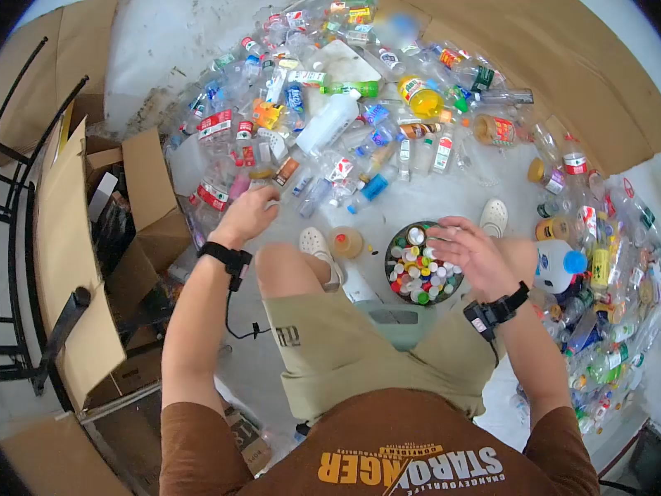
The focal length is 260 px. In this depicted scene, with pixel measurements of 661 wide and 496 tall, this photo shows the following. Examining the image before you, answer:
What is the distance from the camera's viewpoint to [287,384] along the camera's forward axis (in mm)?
447

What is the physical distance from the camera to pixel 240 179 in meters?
0.923

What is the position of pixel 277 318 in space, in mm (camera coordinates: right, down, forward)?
(-100, 131, 459)

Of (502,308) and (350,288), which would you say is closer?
(502,308)

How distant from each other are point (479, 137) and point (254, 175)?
2.839 feet

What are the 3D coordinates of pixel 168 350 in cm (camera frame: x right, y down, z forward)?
(-20.1, 12.6, 25.0)

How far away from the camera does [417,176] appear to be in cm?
83.0

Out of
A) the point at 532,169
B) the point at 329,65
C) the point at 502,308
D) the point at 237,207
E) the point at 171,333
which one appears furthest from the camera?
the point at 329,65

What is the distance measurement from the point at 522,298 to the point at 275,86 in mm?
1027

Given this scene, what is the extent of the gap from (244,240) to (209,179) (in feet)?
2.453

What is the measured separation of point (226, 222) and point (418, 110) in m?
0.768

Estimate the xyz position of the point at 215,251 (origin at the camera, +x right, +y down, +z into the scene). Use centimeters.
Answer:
(-16.3, 0.5, 33.6)

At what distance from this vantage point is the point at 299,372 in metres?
0.439

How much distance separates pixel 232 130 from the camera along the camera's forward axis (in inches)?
35.94

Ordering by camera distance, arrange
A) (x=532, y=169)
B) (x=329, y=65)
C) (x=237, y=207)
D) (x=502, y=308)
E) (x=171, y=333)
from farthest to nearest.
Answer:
1. (x=329, y=65)
2. (x=532, y=169)
3. (x=237, y=207)
4. (x=502, y=308)
5. (x=171, y=333)

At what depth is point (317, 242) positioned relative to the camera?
2.890 feet

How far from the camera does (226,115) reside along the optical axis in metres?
0.884

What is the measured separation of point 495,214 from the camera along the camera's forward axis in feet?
2.403

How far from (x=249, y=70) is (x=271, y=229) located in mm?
723

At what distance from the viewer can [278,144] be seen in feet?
2.890

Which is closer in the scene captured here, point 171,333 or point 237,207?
point 171,333

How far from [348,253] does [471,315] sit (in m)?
0.487

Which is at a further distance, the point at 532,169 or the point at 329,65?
the point at 329,65
